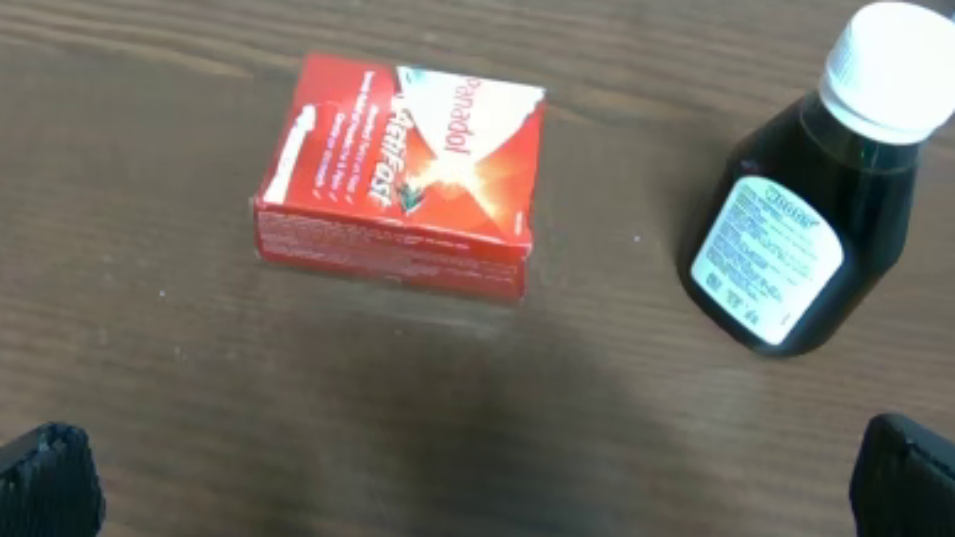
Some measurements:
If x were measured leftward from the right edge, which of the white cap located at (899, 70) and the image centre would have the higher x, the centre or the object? The centre
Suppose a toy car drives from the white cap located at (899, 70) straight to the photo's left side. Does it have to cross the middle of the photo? Yes
